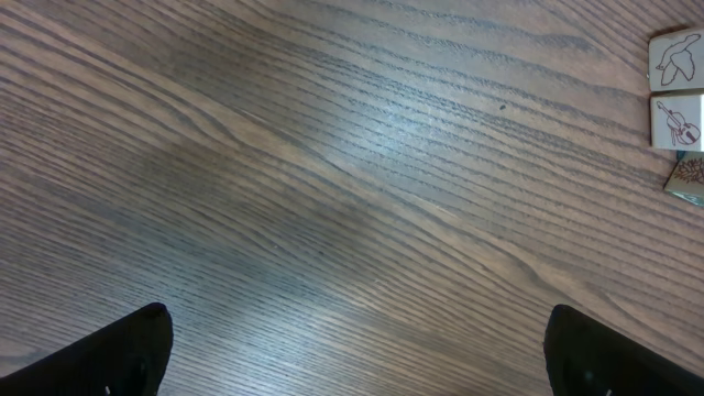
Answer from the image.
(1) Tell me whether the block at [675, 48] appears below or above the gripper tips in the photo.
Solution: above
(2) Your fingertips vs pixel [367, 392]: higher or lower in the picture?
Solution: higher
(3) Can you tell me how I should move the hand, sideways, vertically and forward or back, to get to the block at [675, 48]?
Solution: right by 170 millimetres, up by 61 millimetres and forward by 132 millimetres
